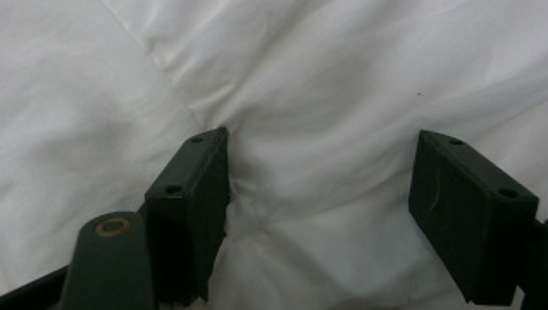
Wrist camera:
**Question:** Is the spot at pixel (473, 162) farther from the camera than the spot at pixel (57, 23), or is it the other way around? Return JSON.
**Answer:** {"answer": "spot at pixel (57, 23)"}

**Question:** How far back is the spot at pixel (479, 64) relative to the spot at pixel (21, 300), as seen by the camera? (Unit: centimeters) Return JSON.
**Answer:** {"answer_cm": 6.8}

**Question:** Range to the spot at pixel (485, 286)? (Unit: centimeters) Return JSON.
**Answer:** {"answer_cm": 7.7}

